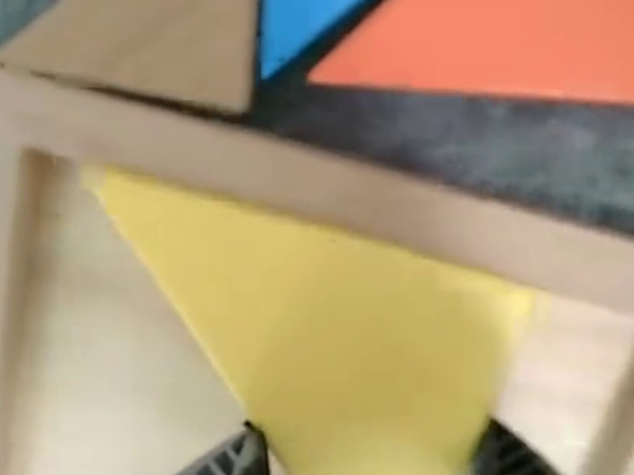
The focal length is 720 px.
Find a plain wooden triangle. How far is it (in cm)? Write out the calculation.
Location: (154, 32)
Opposite edges: (31, 24), (254, 37)
Span in pixels = √((254 − 31)² + (37 − 24)²) = 223 px
Real span ≈ 3.0 cm
Distance = focal length × real span / span in pixels = 720 × 3.0 / 223 = 9.7 cm
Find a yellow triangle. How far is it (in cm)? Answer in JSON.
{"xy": [329, 332], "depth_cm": 11.2}
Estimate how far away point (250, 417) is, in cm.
11.8
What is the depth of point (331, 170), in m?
0.10
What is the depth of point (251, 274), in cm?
10.8
